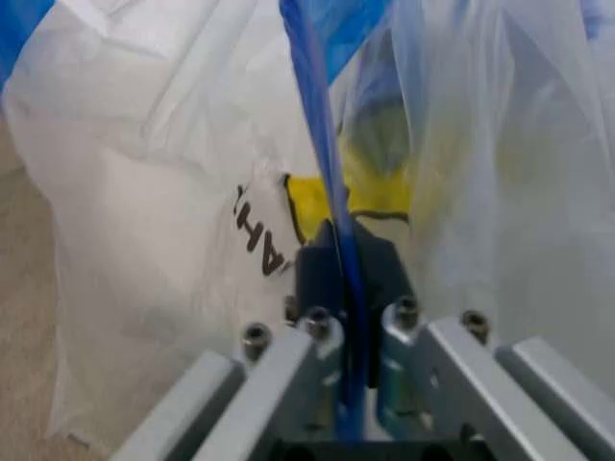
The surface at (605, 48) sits 18 cm from the camera.
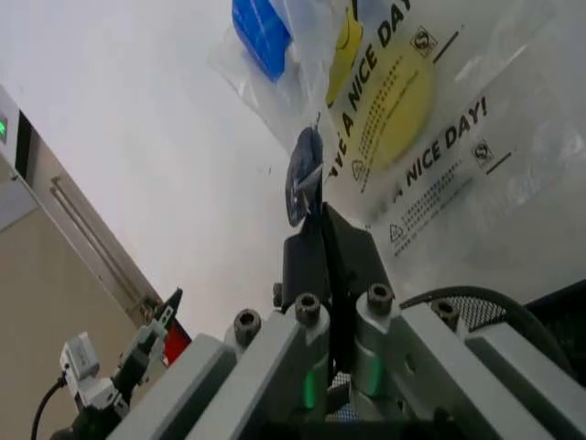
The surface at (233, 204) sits 64 cm from the camera.
